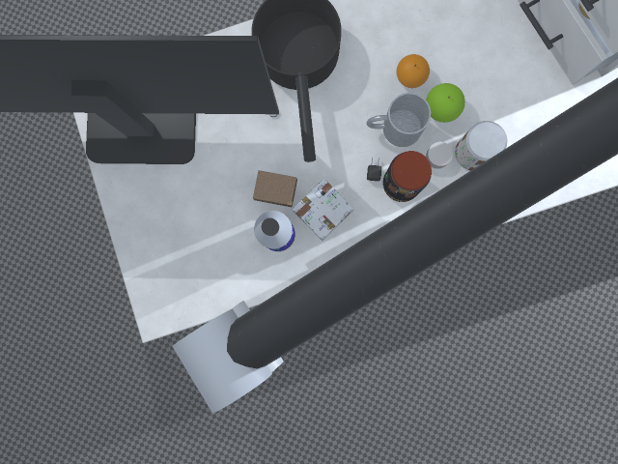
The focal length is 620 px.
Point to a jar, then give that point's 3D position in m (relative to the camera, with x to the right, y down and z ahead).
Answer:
(407, 176), at (0.172, -0.097, 1.085)

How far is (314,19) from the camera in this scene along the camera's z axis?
1.26 metres

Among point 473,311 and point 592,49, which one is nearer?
point 592,49

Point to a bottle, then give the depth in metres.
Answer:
(274, 231), 1.052 metres

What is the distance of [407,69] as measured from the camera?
1.19m

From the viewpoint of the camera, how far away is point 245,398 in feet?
6.12

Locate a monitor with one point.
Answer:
(135, 87)

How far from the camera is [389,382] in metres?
1.85

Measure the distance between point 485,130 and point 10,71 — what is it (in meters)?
0.80

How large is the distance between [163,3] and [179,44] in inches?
50.21

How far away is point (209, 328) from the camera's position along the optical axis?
23.56 inches

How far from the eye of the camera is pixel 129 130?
120.0 cm

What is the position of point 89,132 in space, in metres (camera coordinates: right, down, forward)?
(-0.443, -0.199, 1.248)

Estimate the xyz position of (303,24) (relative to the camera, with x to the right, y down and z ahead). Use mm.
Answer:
(-11, -421, 1259)

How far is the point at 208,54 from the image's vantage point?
0.86m

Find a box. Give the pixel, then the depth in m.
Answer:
[323, 209], 1.202 m

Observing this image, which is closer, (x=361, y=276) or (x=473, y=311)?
(x=361, y=276)

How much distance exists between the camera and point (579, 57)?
1.15 meters

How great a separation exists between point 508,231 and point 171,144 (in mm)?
1103

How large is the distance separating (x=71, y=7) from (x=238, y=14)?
53.8 cm

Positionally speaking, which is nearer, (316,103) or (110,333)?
(316,103)
